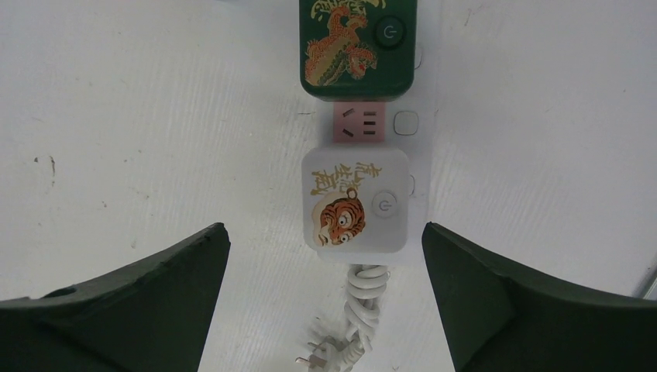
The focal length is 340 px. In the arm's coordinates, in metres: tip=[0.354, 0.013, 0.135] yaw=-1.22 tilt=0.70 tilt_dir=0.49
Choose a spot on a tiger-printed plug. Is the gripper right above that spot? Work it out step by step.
Tiger-printed plug: pixel (354, 180)
Spot straight below the gripper: (332, 213)
Gap right in the image ≈ 0.012 m
Gap up in the image ≈ 0.018 m
Image right, in the arm's axes = (cos(yaw), sin(yaw)) = (cos(-1.22), sin(-1.22)) = (0.344, -0.939)
Image up, in the arm's axes = (-sin(yaw), cos(yaw)) = (0.939, 0.344)
Move = gap right * image right + gap up * image up = 0.012 * (0.344, -0.939) + 0.018 * (0.939, 0.344) = (0.021, -0.005) m
New position = tip + move = (0.354, 0.013) + (0.021, -0.005) = (0.375, 0.008) m
Distance to move = sqrt(0.021^2 + (-0.005)^2) = 0.022 m
Lined up (within 0.02 m)? 0.022 >= 0.02, so no
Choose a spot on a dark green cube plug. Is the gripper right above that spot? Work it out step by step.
Dark green cube plug: pixel (356, 32)
Spot straight below the gripper: (332, 213)
Gap right in the image ≈ 0.012 m
Gap up in the image ≈ 0.089 m
Image right, in the arm's axes = (cos(yaw), sin(yaw)) = (cos(-1.22), sin(-1.22)) = (0.344, -0.939)
Image up, in the arm's axes = (-sin(yaw), cos(yaw)) = (0.939, 0.344)
Move = gap right * image right + gap up * image up = 0.012 * (0.344, -0.939) + 0.089 * (0.939, 0.344) = (0.088, 0.019) m
New position = tip + move = (0.354, 0.013) + (0.088, 0.019) = (0.442, 0.032) m
Distance to move = sqrt(0.088^2 + 0.019^2) = 0.090 m
Lined up (within 0.02 m)? 0.090 >= 0.02, so no
